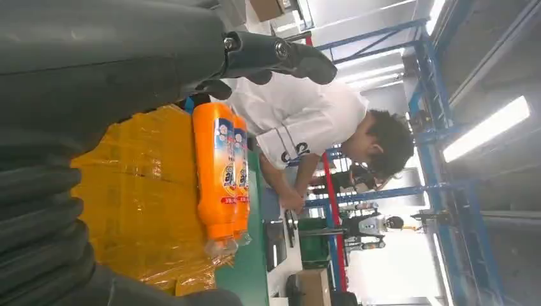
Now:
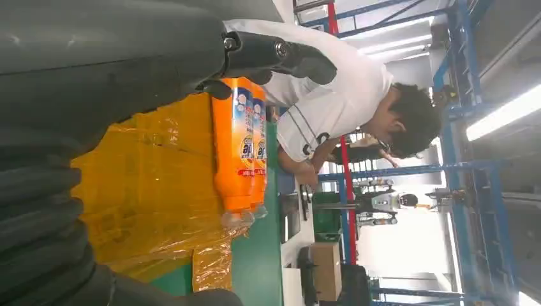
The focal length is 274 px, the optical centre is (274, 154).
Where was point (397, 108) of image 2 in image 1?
[374, 131]
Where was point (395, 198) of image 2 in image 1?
[381, 221]
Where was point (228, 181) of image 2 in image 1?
[211, 209]
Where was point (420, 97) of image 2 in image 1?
[394, 123]
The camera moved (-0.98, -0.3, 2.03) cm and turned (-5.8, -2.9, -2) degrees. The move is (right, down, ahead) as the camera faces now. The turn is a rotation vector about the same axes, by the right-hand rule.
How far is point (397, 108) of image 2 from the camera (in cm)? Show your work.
In image 1: (374, 131)
Lens distortion: small
Corrected for the turn = (374, 131) rotated by (5.8, 2.9, 2) degrees = (393, 106)
Disparity in x = 393 - 397 = -4 px, too small to triangulate
Depth ≈ 90.5 cm
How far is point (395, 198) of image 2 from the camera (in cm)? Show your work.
In image 1: (381, 221)
Lens distortion: small
Corrected for the turn = (381, 221) rotated by (5.8, 2.9, 2) degrees = (393, 197)
Disparity in x = 393 - 395 = -2 px, too small to triangulate
Depth ≈ 304.3 cm
